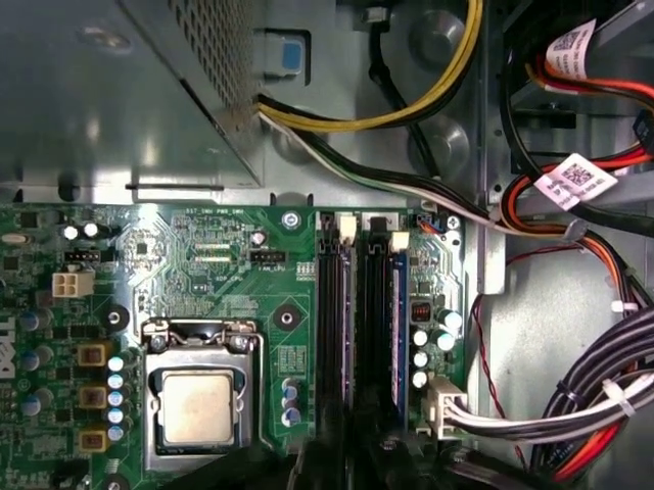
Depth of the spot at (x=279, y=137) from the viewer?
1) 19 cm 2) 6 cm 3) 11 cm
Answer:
1
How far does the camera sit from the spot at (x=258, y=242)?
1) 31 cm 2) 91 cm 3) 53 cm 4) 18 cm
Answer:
4
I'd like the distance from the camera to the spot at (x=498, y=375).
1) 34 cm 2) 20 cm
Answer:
2
